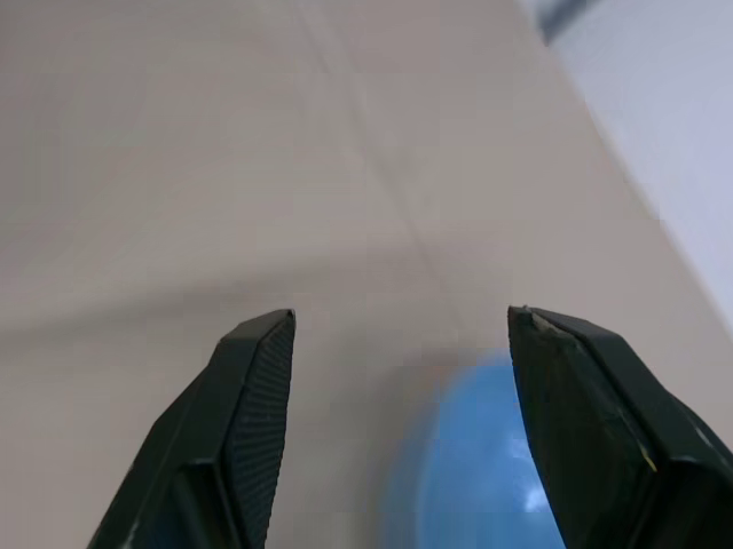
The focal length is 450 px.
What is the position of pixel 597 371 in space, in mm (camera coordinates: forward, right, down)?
(67, 36, 15)

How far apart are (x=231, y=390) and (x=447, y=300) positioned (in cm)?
21.5

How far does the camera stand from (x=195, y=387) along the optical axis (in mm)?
66

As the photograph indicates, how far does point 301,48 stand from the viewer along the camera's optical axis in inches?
11.65

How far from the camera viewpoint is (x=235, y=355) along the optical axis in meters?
0.073

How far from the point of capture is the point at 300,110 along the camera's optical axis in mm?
270

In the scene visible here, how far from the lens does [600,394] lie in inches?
2.53

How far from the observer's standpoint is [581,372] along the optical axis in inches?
2.67

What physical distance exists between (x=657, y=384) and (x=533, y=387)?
0.023 m

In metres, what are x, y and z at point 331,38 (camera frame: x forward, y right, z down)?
(0.320, -0.020, -0.168)

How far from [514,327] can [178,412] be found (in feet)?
0.220

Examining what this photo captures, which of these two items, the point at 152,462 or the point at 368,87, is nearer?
the point at 152,462

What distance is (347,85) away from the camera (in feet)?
1.005

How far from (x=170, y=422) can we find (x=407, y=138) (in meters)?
0.287

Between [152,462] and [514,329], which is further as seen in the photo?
[514,329]

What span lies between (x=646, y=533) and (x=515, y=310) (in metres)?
0.047

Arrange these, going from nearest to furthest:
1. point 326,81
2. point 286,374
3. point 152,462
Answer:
point 152,462
point 286,374
point 326,81

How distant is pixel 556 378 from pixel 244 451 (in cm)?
5.1

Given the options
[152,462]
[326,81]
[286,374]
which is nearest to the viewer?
[152,462]

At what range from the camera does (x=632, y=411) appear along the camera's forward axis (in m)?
0.061

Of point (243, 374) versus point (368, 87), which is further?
point (368, 87)

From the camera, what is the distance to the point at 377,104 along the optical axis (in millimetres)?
316

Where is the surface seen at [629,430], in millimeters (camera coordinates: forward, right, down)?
(60, 36, 21)
